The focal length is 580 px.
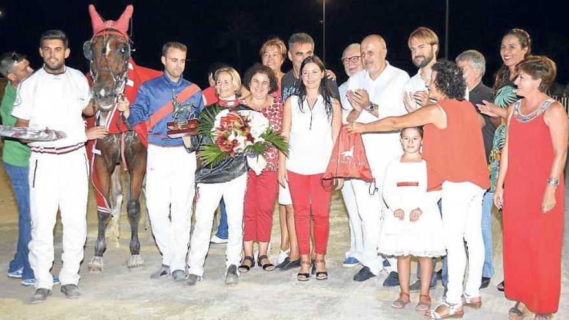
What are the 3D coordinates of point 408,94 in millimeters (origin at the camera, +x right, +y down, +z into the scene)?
(1154, -615, 5391)

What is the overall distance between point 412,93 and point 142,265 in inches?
131

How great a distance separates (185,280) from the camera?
5.57 metres

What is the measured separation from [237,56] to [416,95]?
50.4 metres

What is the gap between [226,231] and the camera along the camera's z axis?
24.1 ft

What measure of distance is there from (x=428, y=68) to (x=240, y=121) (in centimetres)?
180

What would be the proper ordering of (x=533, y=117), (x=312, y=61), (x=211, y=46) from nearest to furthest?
(x=533, y=117), (x=312, y=61), (x=211, y=46)

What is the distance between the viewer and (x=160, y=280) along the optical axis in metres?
5.74

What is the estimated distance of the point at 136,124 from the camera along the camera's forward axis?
5.71m

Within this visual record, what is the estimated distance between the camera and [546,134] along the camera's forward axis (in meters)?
4.37

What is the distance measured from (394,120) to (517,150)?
0.99m

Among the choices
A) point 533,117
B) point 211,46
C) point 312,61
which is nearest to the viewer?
point 533,117

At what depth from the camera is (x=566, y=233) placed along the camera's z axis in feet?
23.5

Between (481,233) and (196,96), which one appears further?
(196,96)

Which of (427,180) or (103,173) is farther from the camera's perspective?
(103,173)

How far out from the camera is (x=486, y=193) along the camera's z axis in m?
5.46

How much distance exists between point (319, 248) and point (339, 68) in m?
48.3

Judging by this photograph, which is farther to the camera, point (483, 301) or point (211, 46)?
point (211, 46)

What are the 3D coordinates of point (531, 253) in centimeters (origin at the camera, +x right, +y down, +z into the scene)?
(193, 73, 452)

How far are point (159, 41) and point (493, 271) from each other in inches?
2106

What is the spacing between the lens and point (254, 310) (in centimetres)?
486

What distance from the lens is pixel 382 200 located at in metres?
5.67

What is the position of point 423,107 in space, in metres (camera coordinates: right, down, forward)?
(1.11, -0.42, 4.61)
